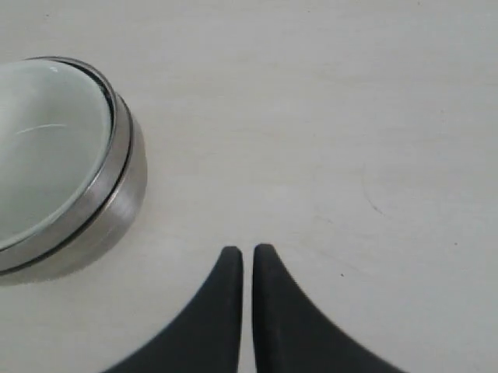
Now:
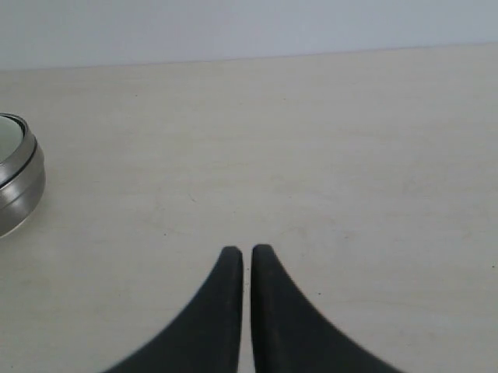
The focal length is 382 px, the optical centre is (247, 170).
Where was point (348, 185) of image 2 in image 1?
out of view
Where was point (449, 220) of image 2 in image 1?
out of view
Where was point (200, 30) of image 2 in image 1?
out of view
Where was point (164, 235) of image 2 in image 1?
[342, 282]
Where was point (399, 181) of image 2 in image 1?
out of view
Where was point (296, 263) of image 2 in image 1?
out of view
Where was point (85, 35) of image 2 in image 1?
out of view
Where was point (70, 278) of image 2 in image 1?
hidden
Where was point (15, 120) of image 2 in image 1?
[96, 80]
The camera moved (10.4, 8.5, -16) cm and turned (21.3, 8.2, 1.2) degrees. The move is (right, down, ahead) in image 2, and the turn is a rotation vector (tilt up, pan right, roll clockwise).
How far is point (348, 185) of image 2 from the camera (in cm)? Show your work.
Match in image 1: out of view, so can't triangulate
Depth by eye ≈ 38.3 cm
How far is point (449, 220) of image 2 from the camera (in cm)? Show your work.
Match in image 1: out of view, so can't triangulate
Depth by eye ≈ 33.7 cm
